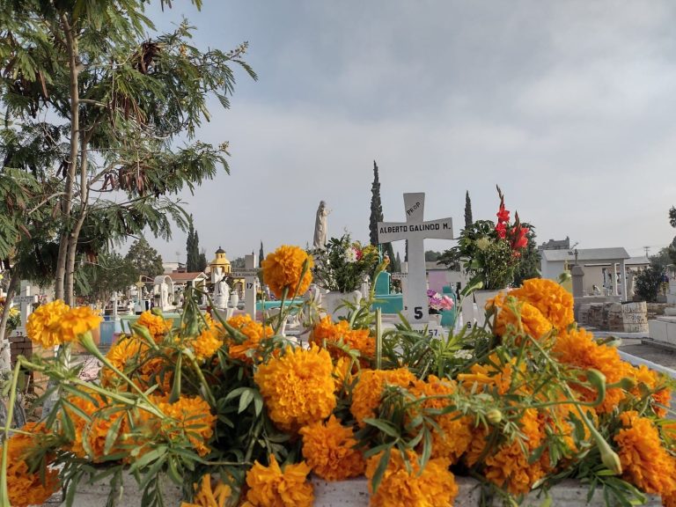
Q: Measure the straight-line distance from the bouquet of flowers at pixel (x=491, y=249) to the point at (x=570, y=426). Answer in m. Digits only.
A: 2.98
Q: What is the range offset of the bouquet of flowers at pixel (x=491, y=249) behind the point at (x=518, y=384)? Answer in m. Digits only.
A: 2.89
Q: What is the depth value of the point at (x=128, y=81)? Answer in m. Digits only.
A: 4.57
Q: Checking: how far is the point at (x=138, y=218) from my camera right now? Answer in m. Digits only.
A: 4.92
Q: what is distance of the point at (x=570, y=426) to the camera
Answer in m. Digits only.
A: 1.78
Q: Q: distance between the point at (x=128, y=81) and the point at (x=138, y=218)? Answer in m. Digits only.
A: 1.08
